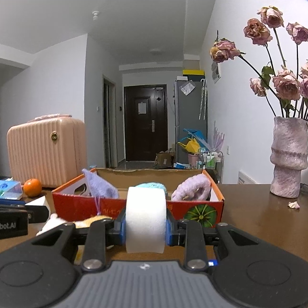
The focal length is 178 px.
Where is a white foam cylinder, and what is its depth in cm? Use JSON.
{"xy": [145, 218], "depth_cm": 11.6}
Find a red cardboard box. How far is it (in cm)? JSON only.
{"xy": [192, 209], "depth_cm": 28.0}
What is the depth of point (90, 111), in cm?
285.1
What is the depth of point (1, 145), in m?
3.051
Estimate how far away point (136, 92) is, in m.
4.568
